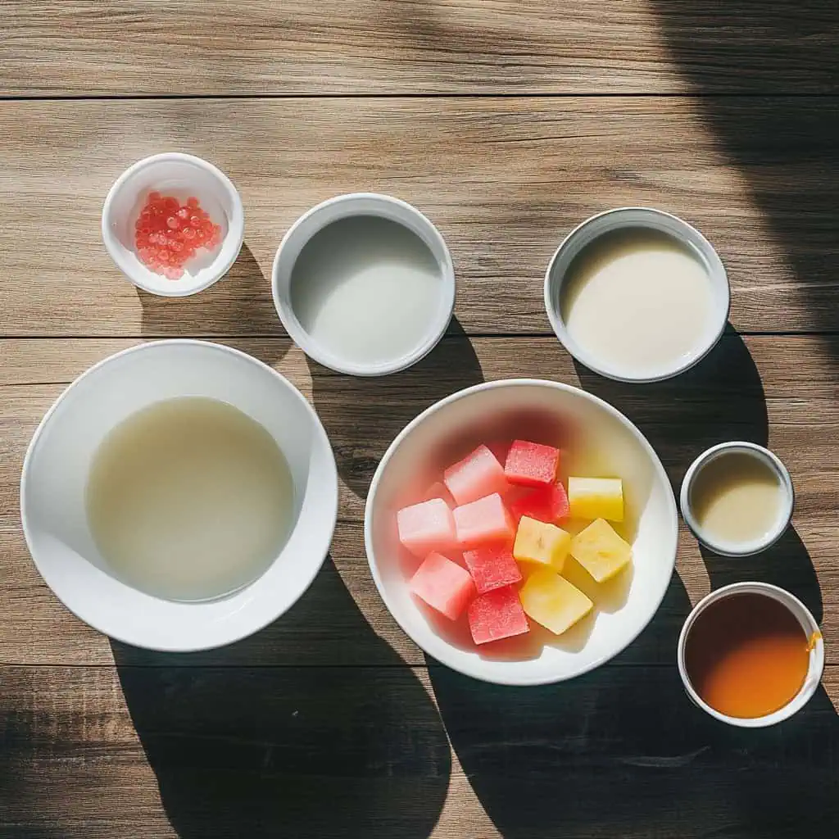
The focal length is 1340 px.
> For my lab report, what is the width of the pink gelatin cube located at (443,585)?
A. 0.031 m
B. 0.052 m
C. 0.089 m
A
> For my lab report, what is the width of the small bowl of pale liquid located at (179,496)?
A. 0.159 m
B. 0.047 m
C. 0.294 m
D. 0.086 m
A
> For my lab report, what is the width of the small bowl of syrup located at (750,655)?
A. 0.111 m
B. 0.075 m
B
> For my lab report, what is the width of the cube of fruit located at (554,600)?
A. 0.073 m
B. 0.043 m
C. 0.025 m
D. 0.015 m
C
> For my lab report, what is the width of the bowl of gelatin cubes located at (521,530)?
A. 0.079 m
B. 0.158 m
B
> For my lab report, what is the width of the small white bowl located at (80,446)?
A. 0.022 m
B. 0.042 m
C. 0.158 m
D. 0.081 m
C
